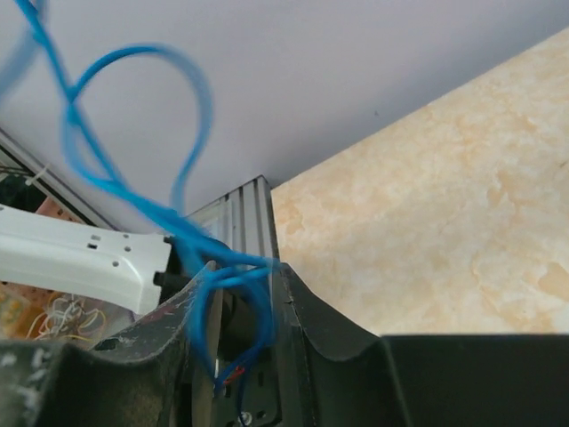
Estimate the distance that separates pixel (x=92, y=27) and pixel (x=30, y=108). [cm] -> The distance is about 16.1 centimetres.
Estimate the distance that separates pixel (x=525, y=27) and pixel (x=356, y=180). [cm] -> The distance is about 32.1 centimetres.
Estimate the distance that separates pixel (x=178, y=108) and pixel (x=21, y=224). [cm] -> The distance is about 31.6 centimetres.
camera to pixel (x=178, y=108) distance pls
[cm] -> Depth: 57.4 centimetres.
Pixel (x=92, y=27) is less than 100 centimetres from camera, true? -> yes
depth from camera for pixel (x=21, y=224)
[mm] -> Approximately 314 millimetres.
